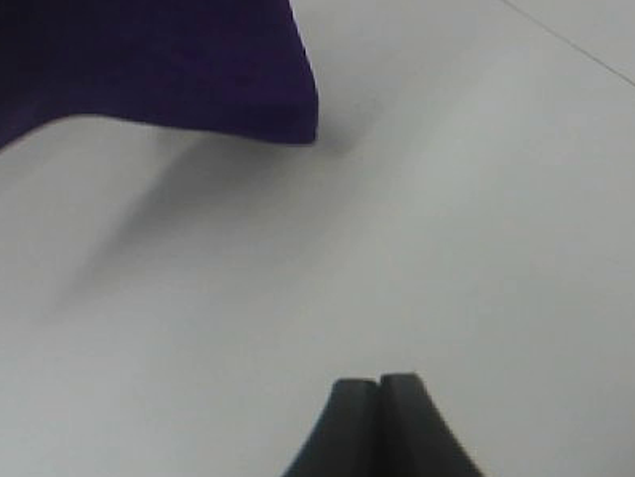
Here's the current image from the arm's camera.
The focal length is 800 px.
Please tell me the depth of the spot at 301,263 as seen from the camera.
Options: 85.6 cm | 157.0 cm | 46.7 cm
46.7 cm
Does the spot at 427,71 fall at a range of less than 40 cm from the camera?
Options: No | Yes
No
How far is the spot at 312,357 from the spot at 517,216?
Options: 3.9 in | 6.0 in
6.0 in
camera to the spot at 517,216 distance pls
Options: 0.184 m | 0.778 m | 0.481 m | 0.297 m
0.481 m
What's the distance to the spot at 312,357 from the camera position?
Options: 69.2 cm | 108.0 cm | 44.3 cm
44.3 cm
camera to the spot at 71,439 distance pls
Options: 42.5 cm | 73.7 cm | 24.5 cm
42.5 cm
